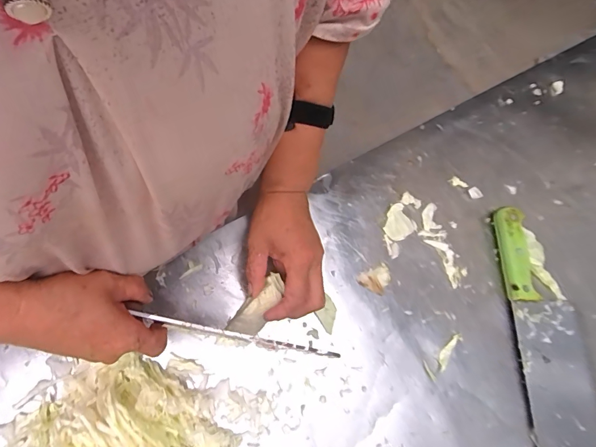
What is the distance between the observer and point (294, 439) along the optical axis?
42.4 centimetres

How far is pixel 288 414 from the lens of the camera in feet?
1.409

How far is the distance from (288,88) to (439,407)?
15.17 inches

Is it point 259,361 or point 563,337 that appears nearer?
point 259,361

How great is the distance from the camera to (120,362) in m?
0.391

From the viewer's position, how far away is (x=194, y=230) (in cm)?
32.0

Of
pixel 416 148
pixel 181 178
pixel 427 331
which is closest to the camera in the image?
pixel 181 178

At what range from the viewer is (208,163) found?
22.6cm

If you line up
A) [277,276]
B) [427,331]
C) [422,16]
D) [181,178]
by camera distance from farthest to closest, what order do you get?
[422,16], [427,331], [277,276], [181,178]

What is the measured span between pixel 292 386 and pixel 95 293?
0.799 feet

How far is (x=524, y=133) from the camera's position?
58.5 cm

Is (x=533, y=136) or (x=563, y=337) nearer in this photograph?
(x=563, y=337)

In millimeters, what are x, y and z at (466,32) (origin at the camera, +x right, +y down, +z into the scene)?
(676, -793, 1727)

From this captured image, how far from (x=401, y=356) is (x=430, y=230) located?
15.7 centimetres

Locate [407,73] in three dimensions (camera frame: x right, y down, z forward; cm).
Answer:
(41.9, -60.0, 163.1)

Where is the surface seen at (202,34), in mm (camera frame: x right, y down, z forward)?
(-44, -86, 171)

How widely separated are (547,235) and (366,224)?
0.230 m

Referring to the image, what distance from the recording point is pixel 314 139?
0.388 m

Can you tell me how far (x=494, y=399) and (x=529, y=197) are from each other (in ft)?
0.837

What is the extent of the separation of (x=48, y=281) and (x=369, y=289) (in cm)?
34.2

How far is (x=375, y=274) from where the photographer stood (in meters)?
0.485

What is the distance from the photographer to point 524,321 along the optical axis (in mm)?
502
